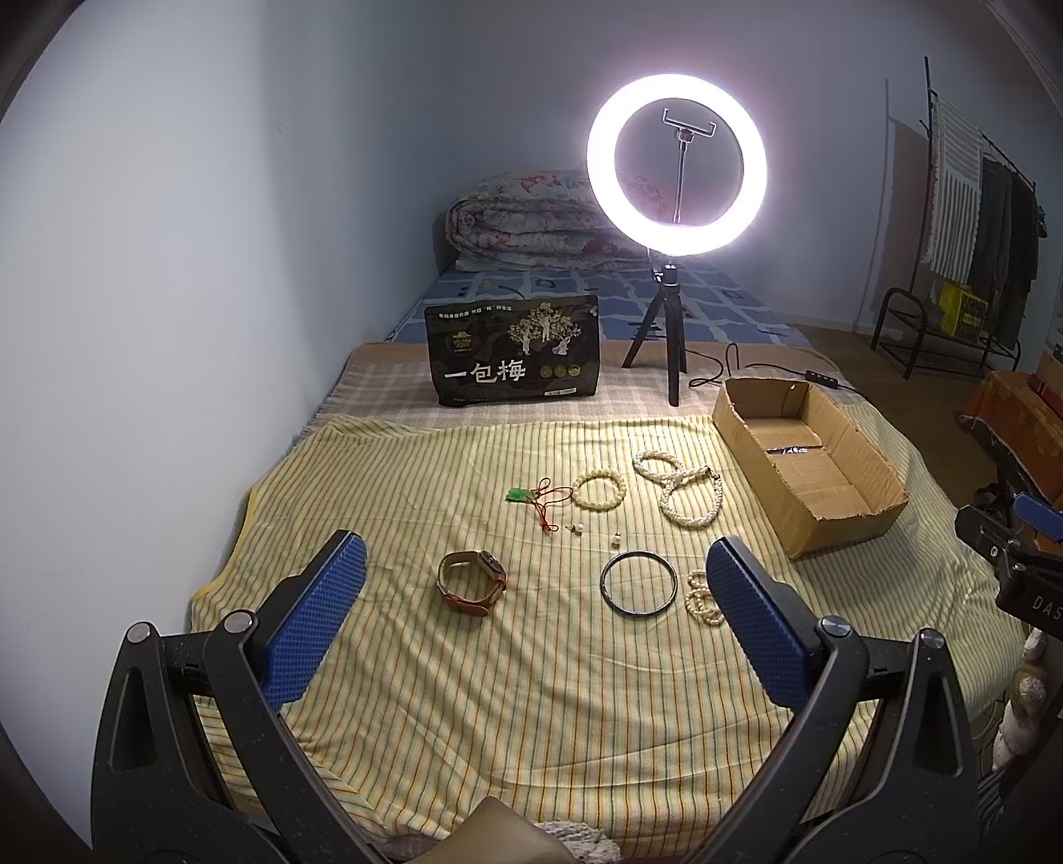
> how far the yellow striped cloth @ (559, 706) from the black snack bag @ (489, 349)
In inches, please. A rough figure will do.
17 in
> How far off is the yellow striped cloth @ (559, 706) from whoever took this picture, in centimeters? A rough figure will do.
25 cm
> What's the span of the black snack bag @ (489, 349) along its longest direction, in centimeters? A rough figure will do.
23 cm
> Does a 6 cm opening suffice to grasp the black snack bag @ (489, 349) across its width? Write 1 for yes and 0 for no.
0
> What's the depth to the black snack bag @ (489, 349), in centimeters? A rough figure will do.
55 cm
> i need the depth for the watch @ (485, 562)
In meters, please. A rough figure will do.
0.34 m
